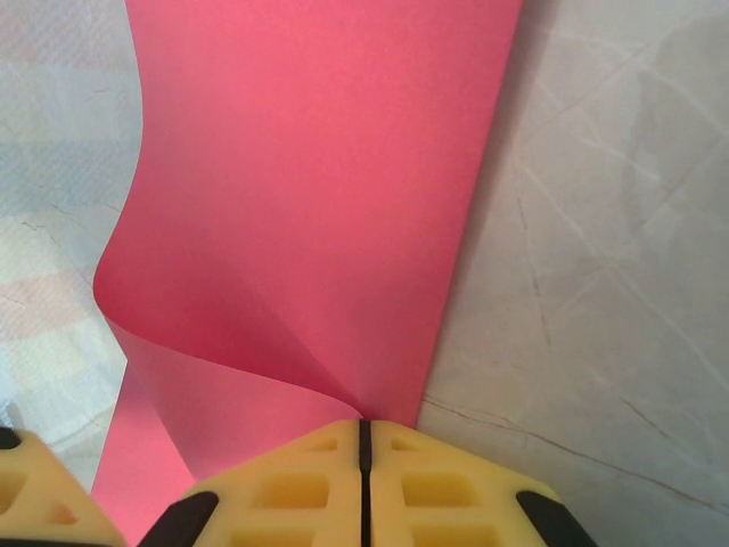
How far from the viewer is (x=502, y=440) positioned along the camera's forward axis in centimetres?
7.5

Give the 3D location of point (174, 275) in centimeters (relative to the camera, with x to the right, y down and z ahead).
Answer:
(-4.9, 0.0, 12.0)

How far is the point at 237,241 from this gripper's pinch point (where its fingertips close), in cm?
5.3

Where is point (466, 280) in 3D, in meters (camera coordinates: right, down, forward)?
(0.017, 0.001, 0.072)

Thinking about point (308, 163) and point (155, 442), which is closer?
point (308, 163)

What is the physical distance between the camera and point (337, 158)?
0.079 m

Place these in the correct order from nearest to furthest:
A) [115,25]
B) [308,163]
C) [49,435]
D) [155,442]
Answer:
[308,163] < [115,25] < [155,442] < [49,435]

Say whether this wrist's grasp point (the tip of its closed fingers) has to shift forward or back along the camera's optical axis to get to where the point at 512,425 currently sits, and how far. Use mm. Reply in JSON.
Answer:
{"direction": "back", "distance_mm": 19}

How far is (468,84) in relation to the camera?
62 mm

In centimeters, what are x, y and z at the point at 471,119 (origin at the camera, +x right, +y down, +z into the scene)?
(1.6, -2.2, 6.4)

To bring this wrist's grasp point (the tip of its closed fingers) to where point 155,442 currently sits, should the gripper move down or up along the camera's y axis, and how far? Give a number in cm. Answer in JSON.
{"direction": "down", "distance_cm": 2.0}

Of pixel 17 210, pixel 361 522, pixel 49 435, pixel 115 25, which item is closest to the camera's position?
pixel 361 522

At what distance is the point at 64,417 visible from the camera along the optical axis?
236 millimetres

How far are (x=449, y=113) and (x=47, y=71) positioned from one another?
0.145 metres

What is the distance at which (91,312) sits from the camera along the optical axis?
17.4 cm

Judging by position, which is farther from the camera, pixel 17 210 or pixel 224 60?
pixel 17 210

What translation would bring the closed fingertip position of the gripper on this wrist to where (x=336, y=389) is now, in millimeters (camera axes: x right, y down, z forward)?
(-6, -11, 2)

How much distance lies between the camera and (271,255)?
0.096 meters

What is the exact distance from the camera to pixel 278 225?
9.2cm

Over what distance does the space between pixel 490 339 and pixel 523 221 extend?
0.065 ft

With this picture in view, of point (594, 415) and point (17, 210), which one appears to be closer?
point (594, 415)

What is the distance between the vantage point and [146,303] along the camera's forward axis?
0.414ft

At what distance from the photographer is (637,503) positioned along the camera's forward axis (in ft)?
0.210

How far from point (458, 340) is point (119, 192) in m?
0.114

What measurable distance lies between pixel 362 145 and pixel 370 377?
0.044 metres

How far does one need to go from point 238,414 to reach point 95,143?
9.4 centimetres

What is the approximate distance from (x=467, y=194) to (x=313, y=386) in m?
0.055
